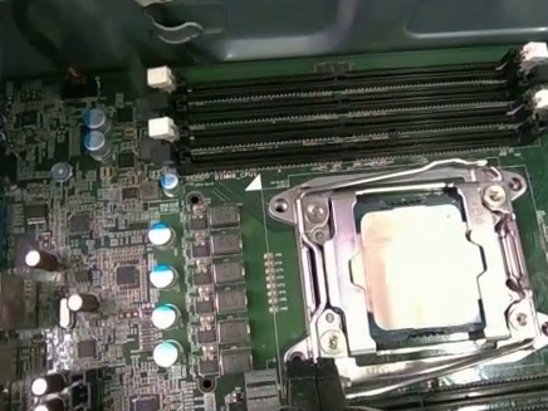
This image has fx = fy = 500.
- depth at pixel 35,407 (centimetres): 16.0
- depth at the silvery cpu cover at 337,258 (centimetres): 18.2
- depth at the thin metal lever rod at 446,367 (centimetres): 17.8
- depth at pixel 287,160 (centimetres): 19.3
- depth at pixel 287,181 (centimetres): 19.3
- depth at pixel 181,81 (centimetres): 18.7
